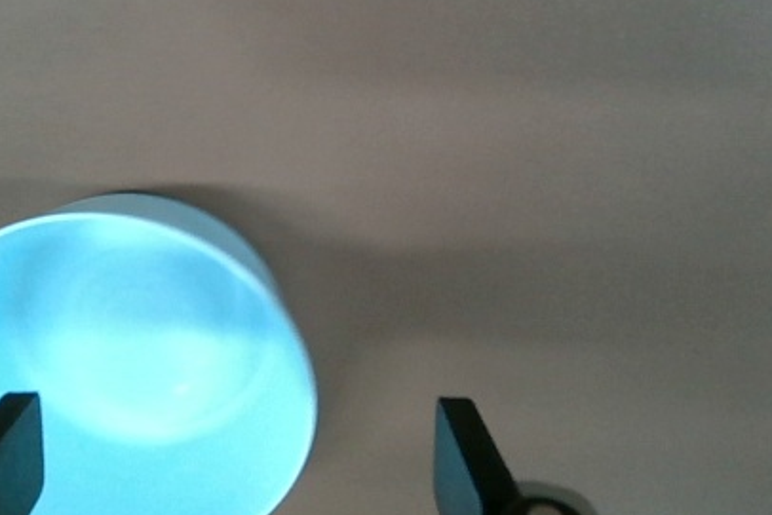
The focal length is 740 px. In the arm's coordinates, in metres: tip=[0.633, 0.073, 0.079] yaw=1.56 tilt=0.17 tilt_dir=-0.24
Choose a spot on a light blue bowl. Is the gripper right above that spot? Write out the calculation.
Light blue bowl: at (107, 375)
Spot straight below the gripper: (266, 273)
Gap right in the image ≈ -0.056 m
Gap up in the image ≈ -0.042 m
Image right, in the arm's axes = (cos(yaw), sin(yaw)) = (cos(1.56), sin(1.56)) = (0.011, 1.000)
Image up, in the arm's axes = (-sin(yaw), cos(yaw)) = (-1.000, 0.011)
Move = gap right · image right + gap up · image up = -0.056 · (0.011, 1.000) + (-0.042) · (-1.000, 0.011) = (0.041, -0.056) m
Goal = tip + move = (0.633, 0.073) + (0.041, -0.056) = (0.674, 0.017) m
Length of the move = √(0.041² + (-0.056)²) = 0.069 m
Lined up (within 0.02 m)? 0.069 ≥ 0.02, so no
